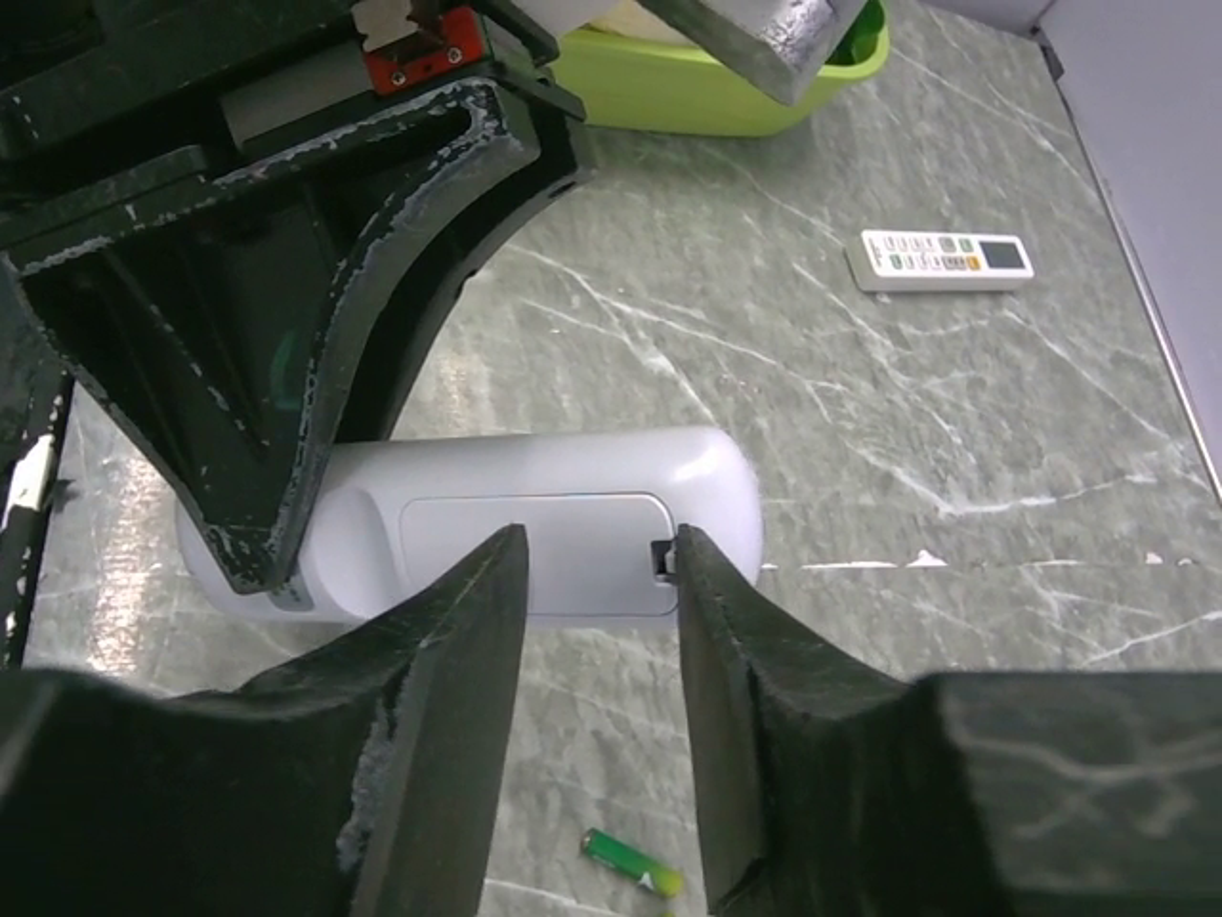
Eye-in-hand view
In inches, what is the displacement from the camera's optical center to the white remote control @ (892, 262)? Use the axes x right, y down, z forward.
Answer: 6.8, -4.9, 19.0
